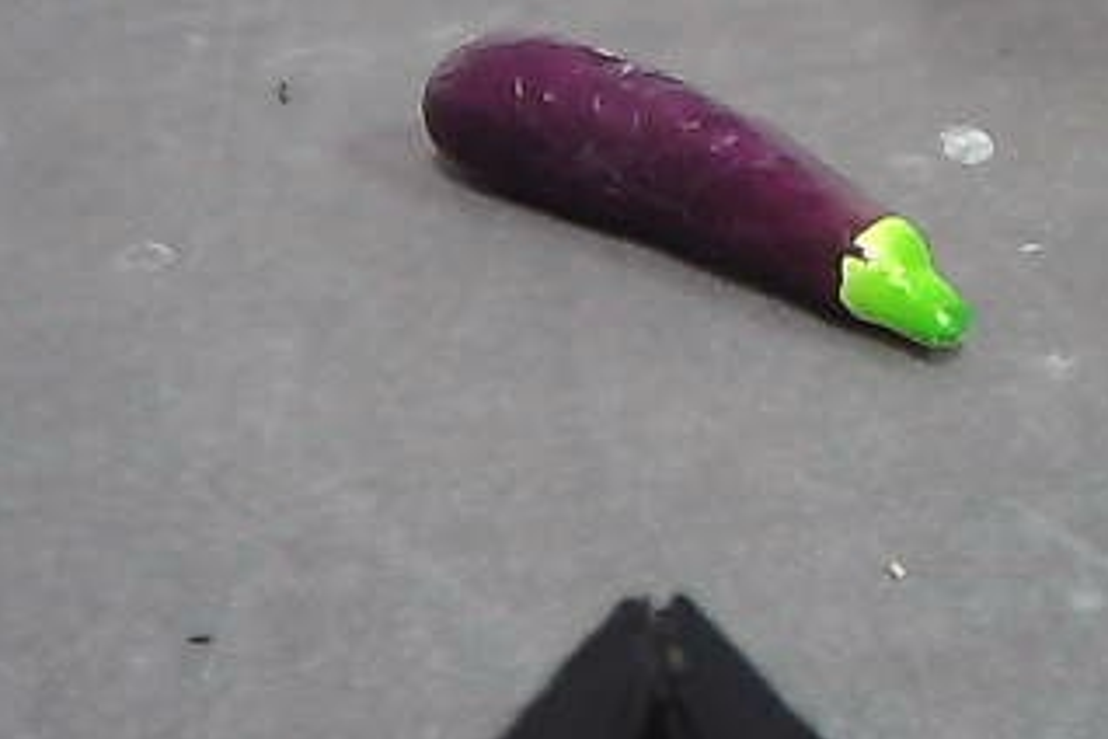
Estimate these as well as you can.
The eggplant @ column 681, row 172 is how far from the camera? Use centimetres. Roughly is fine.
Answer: Looks like 39 centimetres.
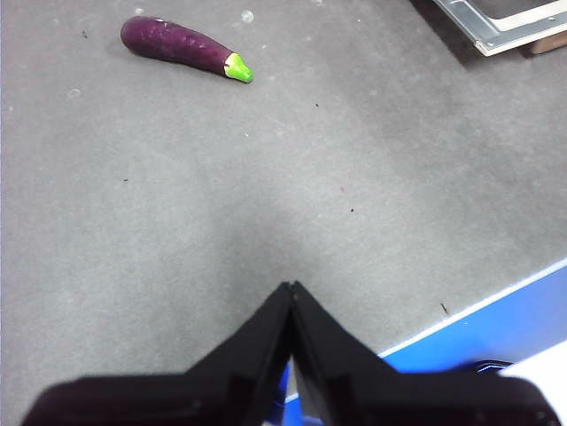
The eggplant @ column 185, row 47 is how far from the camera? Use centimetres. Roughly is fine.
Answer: Looks like 45 centimetres.
